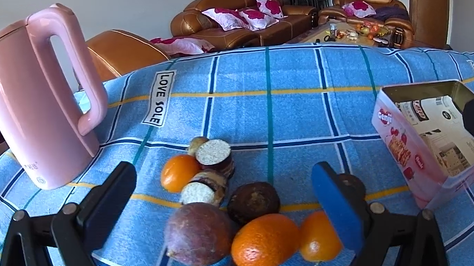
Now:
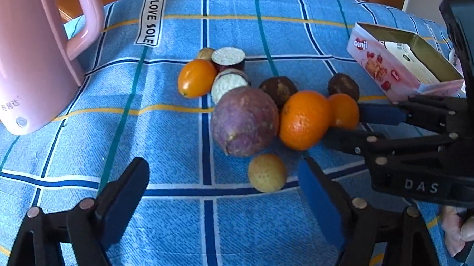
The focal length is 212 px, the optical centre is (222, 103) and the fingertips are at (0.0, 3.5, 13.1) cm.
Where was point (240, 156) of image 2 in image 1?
[188, 265]
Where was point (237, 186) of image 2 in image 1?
out of view
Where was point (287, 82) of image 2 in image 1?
[264, 190]
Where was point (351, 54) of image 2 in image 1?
[376, 128]
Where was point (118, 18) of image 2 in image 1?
[132, 92]
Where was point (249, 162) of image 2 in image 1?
out of view
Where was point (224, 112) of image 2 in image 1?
[168, 229]
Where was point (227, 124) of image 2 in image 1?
[168, 241]
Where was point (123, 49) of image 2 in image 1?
[131, 127]
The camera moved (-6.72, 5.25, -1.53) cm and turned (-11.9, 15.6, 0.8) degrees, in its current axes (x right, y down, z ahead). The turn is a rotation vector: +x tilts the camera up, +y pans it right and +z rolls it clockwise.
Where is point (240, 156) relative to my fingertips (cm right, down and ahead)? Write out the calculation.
In image 1: (188, 265)
Lens distortion: large, but it mostly cancels out here
With the camera's turn undone = (188, 265) rotated by (11.9, -15.6, -0.8) degrees = (135, 214)
Shift in x = 135 - 240 = -105 px
Pixels from centre = 135 - 222 = -87 px
Depth = (focal length * move right - pixels from centre * move ahead) / shift = (212 * (-6.72) - (-87) * (-1.53)) / (-105) = (-1424.64 - 133.11) / (-105) = -1557.75 / (-105) = 14.8 cm
Right of the camera = (x - centre x) * depth / focal length = (240 - 222) * 14.8 / 212 = 1.3 cm
Down from the camera = (y - centre y) * depth / focal length = (156 - 103) * 14.8 / 212 = 3.7 cm
Offset = (right, down, depth) - fingertips = (1.3, 3.7, 14.8) - (0.0, 3.5, 13.1) = (1.3, 0.2, 1.7) cm
Is that point where the fingertips would close? no
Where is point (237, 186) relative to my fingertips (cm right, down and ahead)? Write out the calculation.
In image 1: out of view, so can't triangulate
Depth ≈ 13.6 cm
Right of the camera ≈ 1.0 cm
Down from the camera ≈ 5.6 cm
Offset = (right, down, depth) - fingertips = (1.0, 5.6, 13.6) - (0.0, 3.5, 13.1) = (1.0, 2.1, 0.5) cm
Is that point where the fingertips would close? no
